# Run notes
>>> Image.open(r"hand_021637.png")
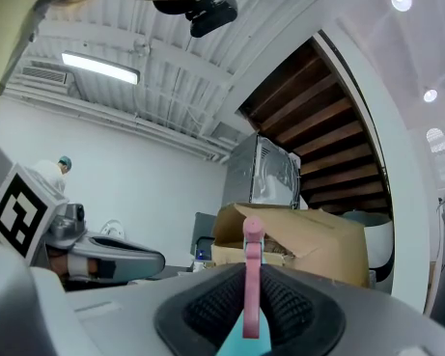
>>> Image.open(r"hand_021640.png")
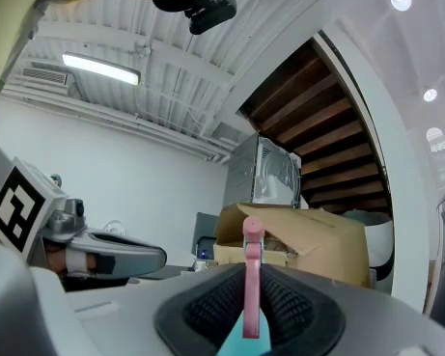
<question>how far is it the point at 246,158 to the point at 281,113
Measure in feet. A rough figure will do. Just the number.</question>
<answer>3</answer>
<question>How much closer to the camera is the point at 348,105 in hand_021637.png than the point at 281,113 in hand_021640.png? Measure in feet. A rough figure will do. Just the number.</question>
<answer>2</answer>
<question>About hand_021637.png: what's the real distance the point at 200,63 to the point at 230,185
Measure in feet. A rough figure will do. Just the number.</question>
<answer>5</answer>
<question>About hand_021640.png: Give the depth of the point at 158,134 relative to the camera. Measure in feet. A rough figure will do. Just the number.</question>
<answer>8</answer>
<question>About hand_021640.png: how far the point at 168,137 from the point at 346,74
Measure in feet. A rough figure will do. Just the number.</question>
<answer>9</answer>
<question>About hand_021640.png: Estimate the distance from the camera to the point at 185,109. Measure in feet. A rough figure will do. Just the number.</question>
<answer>8</answer>
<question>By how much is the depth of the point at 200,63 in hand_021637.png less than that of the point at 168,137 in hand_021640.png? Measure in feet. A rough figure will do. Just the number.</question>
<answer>3</answer>
